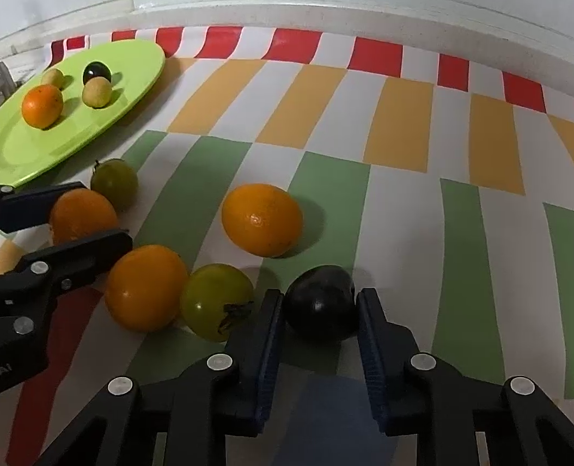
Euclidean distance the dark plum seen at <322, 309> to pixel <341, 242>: 2 inches
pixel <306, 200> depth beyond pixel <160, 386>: 4 inches
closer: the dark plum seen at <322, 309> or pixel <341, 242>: The dark plum seen at <322, 309>
